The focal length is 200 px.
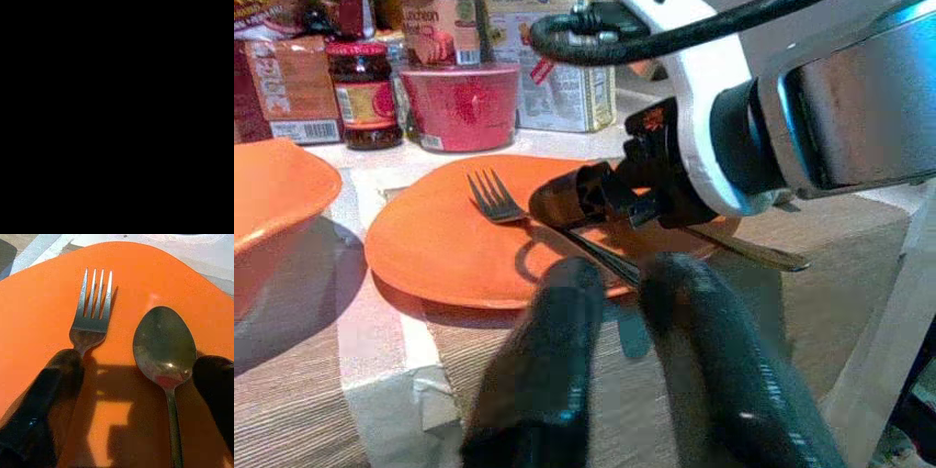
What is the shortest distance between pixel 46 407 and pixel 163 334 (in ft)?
0.259

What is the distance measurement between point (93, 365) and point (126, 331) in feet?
0.109

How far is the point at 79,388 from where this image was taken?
8.9 centimetres

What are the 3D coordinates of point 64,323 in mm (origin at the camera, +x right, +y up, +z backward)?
(-34, 18, -129)

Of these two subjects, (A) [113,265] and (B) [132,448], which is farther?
(A) [113,265]

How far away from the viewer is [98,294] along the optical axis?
139 millimetres

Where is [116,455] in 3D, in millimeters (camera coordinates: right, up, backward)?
(0, -49, -92)

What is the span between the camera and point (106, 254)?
0.516 ft

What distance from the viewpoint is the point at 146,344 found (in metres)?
0.114

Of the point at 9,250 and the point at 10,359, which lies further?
the point at 9,250

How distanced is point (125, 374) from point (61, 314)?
0.192 ft

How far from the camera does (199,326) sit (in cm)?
13.5

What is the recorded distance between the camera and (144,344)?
11.5cm

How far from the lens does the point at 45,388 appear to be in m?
0.066

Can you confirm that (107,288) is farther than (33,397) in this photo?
Yes

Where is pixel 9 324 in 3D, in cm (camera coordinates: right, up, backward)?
(-6.6, 1.6, -12.2)

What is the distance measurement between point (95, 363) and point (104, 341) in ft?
0.056

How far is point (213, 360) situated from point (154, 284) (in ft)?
0.281

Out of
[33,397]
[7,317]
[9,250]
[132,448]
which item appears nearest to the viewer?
[33,397]

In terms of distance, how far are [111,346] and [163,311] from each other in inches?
1.55

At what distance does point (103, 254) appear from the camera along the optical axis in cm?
15.7

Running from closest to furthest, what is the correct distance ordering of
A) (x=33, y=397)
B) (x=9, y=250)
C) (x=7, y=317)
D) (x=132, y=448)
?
(x=33, y=397) → (x=132, y=448) → (x=7, y=317) → (x=9, y=250)

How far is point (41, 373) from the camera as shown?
74 mm
